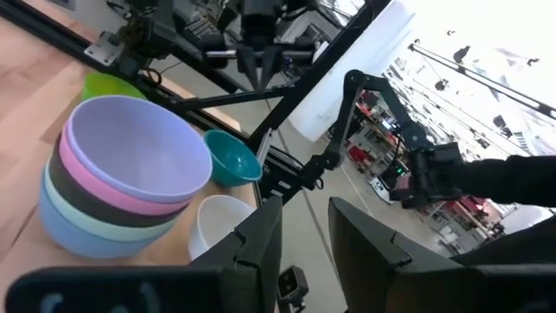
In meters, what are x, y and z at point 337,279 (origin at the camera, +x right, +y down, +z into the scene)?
(0.484, 1.013, 2.375)

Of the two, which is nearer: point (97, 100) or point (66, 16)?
point (97, 100)

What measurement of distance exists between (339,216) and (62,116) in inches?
19.97

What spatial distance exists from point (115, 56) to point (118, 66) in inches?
1.09

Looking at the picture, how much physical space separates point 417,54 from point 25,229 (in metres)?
5.31

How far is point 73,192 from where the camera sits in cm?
24.9

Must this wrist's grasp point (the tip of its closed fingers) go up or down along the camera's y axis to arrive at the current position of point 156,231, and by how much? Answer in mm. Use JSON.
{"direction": "down", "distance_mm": 57}

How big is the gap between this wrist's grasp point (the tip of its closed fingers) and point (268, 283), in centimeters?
4.1

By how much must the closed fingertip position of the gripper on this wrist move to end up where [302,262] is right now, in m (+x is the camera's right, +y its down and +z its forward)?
(0.166, 0.785, 2.100)

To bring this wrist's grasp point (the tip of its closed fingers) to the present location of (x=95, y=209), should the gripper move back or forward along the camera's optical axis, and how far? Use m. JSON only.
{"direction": "forward", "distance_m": 0.144}

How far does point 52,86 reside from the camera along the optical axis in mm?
467

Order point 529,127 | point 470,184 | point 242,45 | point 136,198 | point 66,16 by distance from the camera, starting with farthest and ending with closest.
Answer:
point 529,127, point 66,16, point 470,184, point 242,45, point 136,198

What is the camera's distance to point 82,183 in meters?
0.25

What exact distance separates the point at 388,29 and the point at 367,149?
2.29 metres

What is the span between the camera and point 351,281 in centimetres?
8.1

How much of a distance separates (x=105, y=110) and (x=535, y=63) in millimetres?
5009

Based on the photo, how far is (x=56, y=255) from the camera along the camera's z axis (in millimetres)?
297

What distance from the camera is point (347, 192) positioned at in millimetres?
4071

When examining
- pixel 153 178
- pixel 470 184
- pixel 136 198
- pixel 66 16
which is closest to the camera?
pixel 136 198

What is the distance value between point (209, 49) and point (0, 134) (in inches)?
11.55

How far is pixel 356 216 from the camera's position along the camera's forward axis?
86 millimetres

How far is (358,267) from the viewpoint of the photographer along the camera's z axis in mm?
75

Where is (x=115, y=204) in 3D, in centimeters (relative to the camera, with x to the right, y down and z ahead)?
(-15.0, 4.1, 25.3)

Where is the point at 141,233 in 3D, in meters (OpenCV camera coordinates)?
(-0.140, 0.074, 0.281)

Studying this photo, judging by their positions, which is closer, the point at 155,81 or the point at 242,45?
the point at 242,45

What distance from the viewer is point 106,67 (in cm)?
58.3

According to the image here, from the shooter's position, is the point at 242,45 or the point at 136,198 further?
the point at 242,45
